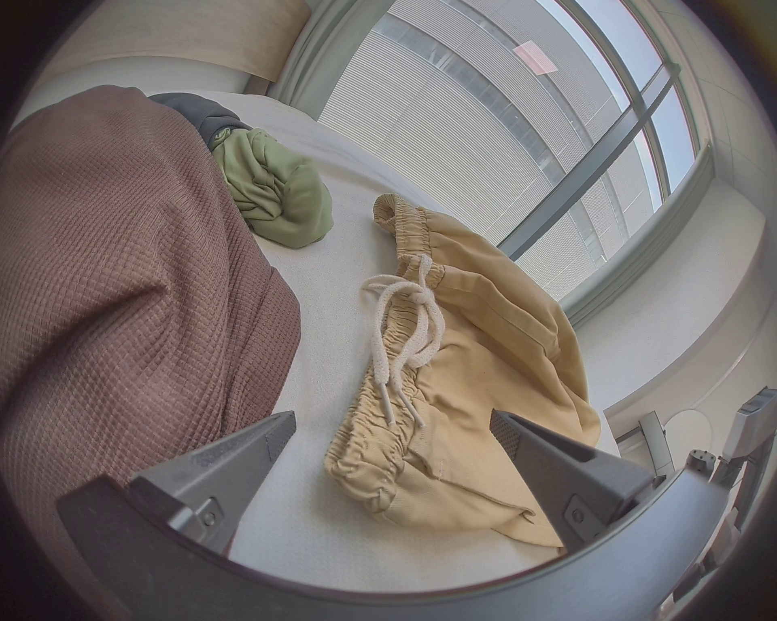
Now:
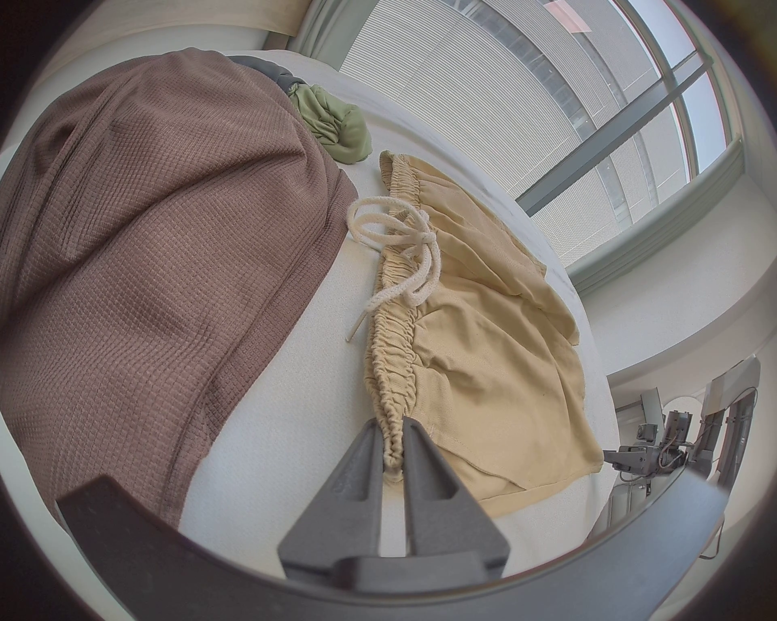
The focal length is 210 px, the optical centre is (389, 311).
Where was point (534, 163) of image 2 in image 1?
[510, 211]
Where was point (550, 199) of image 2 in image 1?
[528, 245]
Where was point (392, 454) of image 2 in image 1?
moved
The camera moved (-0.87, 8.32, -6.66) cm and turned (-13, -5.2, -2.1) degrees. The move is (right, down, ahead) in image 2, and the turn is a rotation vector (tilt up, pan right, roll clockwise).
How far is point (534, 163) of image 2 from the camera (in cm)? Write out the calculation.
In image 1: (510, 211)
Lens distortion: too large to triangulate
Estimated depth ~ 96.5 cm
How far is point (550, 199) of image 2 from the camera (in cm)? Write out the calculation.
In image 1: (528, 245)
Lens distortion: too large to triangulate
Estimated depth ~ 104.3 cm
